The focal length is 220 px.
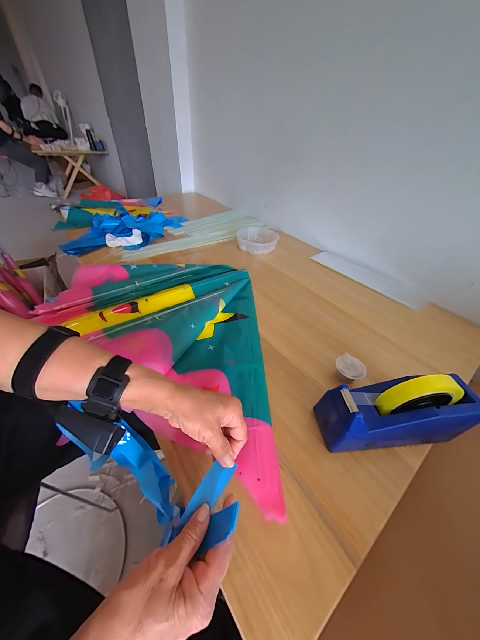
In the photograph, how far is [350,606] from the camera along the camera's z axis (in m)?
0.263

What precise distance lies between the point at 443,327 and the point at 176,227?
1007 millimetres

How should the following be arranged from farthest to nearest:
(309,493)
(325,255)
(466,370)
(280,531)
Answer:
1. (325,255)
2. (466,370)
3. (309,493)
4. (280,531)

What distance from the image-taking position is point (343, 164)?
72.9 cm

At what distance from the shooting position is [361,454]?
0.322m

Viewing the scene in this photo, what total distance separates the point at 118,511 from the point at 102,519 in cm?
4.5

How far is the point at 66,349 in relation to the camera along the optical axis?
0.771ft

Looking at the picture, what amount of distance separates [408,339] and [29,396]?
0.690 meters

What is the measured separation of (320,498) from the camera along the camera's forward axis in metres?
0.284

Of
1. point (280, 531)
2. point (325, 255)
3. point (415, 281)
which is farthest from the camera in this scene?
point (325, 255)

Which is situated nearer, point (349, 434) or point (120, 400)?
point (120, 400)

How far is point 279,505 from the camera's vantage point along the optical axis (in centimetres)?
26.3

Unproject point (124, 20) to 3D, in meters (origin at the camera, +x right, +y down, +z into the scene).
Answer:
(-0.807, -2.091, 1.509)

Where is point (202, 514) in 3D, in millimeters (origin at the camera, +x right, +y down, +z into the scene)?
(-38, 199, 221)

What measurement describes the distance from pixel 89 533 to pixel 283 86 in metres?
1.185

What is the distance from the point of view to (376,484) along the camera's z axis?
0.298m

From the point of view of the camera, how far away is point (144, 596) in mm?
167

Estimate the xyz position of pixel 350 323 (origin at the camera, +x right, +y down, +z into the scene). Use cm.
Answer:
(27.6, 1.0, 54.2)

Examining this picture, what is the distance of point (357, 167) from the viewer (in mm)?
728

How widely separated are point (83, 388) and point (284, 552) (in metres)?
0.291

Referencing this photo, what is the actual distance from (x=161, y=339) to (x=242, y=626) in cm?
36.0

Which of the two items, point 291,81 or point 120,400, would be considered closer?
point 120,400

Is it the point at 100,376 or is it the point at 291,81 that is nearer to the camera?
the point at 100,376
